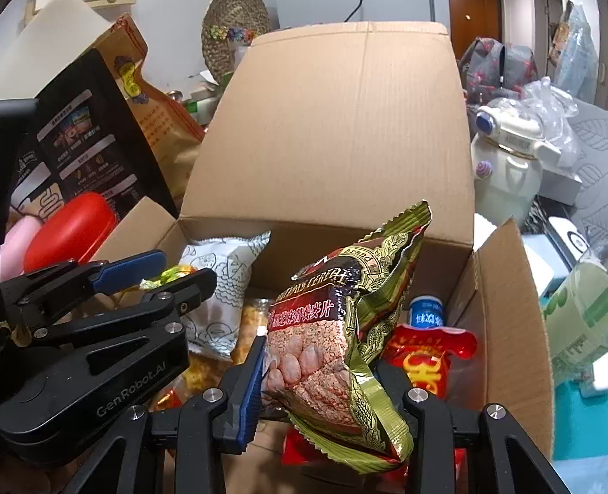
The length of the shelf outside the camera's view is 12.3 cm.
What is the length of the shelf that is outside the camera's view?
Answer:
The shelf is 12.3 cm long.
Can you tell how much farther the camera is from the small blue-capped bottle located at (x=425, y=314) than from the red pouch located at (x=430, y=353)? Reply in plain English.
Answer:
6.8 centimeters farther.
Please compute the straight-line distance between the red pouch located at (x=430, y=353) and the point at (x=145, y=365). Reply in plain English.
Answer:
Approximately 12.1 centimeters.
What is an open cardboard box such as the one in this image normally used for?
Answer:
Storing or transporting goods
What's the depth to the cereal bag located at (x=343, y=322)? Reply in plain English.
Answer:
It's about 7.6 centimeters away.
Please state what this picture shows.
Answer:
A black gripper is holding a shiny green and red snack packet over an open container of packaged items.
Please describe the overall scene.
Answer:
The scene is a cluttered indoor area with an open carton holding several colorful packages and a blue can. Black mechanical grippers are in the foreground, one of them grasping a packet. Bags, a translucent bottle with a handle and other household items surround the carton.
